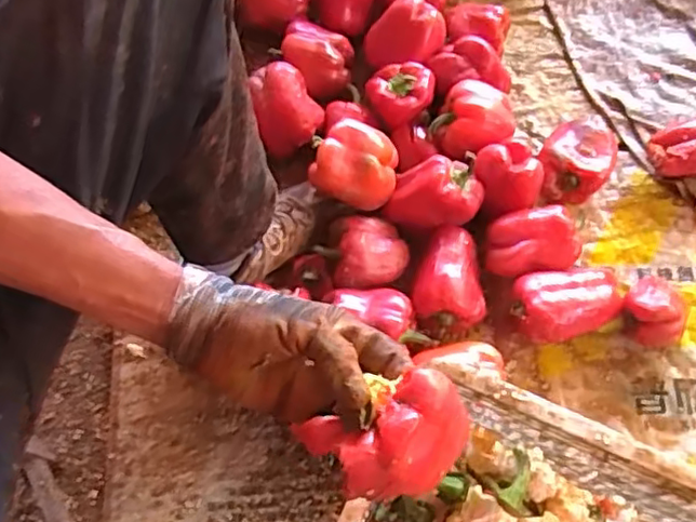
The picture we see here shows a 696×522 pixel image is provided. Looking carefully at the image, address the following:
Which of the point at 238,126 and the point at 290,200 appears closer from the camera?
the point at 238,126

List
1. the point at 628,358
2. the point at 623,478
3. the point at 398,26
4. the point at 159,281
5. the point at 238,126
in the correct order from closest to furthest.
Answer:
1. the point at 159,281
2. the point at 623,478
3. the point at 238,126
4. the point at 628,358
5. the point at 398,26

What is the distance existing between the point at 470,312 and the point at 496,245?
10.0cm

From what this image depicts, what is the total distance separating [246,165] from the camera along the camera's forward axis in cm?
67.1

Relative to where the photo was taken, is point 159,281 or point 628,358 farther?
point 628,358

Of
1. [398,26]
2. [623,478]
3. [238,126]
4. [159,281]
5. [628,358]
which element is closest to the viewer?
[159,281]

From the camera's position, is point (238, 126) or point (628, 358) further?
point (628, 358)

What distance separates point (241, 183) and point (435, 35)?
0.392 metres

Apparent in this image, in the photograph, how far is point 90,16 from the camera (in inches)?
16.95

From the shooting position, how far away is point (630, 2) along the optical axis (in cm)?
102.7

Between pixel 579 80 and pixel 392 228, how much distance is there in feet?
1.239

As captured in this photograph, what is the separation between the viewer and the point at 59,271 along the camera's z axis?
1.306ft

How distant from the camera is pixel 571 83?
97.8 cm

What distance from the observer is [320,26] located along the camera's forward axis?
0.991 meters

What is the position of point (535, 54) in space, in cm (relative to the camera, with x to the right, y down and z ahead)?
(27.8, -30.6, 100.0)

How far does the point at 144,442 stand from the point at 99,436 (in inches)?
2.29

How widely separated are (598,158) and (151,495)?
2.235 ft

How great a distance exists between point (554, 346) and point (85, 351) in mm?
587

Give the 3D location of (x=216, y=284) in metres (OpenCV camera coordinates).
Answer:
(-0.080, 0.014, 0.412)

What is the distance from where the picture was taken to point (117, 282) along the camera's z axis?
40.2 centimetres

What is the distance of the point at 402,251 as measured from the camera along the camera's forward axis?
0.826 meters

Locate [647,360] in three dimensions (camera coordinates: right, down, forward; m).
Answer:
(0.366, 0.121, 0.821)

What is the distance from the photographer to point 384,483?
390 millimetres
